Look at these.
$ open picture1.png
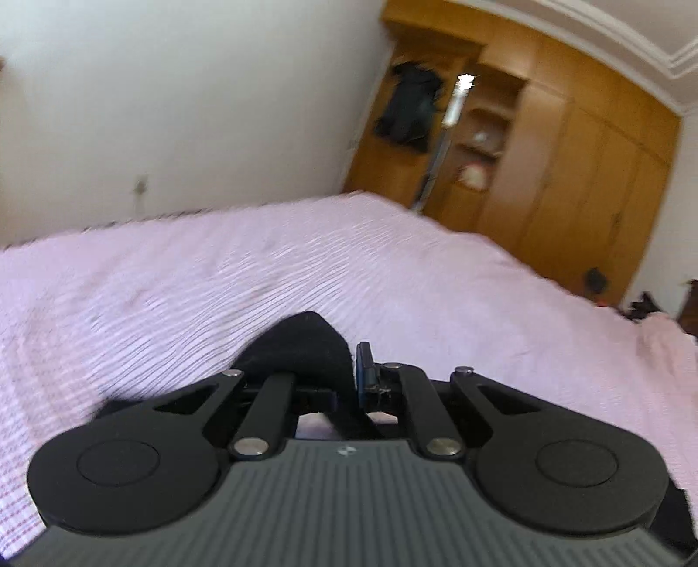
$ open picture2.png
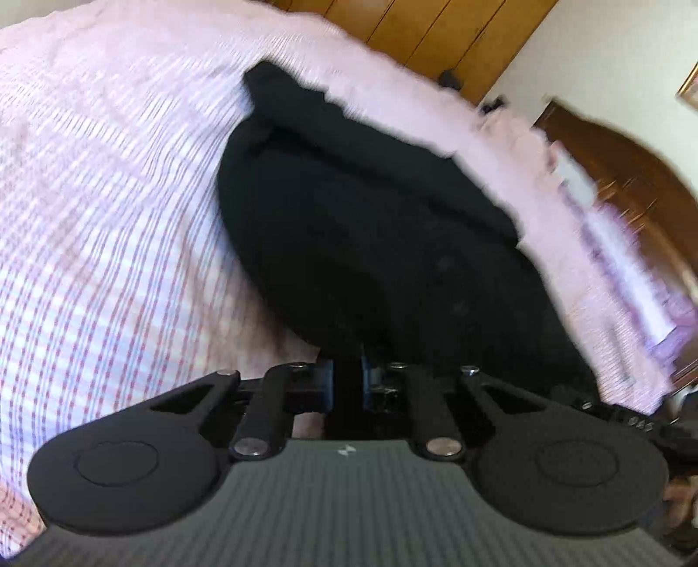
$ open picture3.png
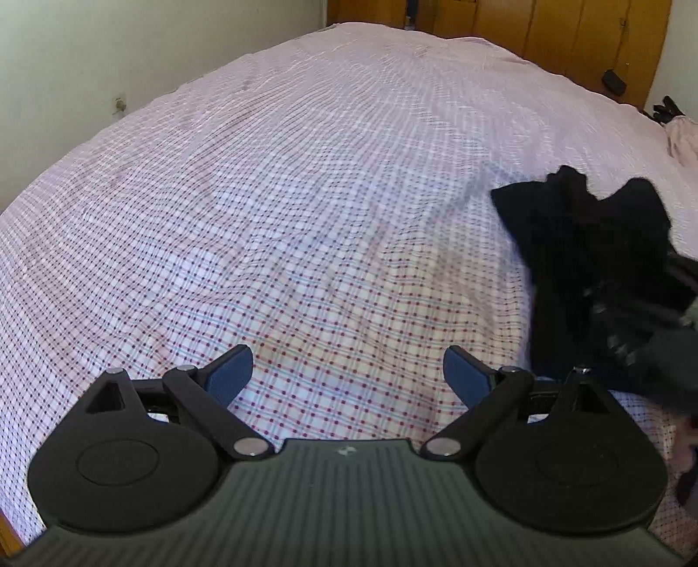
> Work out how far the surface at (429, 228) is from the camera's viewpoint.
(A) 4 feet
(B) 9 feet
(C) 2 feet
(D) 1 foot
D
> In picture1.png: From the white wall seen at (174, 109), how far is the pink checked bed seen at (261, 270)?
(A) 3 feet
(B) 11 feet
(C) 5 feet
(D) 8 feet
C
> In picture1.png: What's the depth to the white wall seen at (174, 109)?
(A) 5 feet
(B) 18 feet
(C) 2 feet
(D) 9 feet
A
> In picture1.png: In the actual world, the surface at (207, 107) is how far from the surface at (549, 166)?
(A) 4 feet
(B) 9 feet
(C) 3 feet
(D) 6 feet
B
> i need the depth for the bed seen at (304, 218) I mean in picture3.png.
1 foot
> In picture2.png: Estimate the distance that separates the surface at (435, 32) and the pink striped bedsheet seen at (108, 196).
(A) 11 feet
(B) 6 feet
A
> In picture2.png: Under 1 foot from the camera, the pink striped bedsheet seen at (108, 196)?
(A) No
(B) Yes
B
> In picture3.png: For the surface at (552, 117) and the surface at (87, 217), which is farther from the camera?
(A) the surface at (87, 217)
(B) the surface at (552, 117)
B
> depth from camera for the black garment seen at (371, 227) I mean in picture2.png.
1 foot
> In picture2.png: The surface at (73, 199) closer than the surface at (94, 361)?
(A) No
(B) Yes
A
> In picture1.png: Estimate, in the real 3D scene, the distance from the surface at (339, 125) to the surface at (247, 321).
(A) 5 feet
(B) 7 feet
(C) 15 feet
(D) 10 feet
D
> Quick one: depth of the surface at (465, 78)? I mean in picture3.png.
2 feet
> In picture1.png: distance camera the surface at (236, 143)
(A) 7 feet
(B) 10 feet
A
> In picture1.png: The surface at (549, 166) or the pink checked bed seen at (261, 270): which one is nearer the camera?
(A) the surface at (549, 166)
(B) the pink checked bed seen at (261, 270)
B
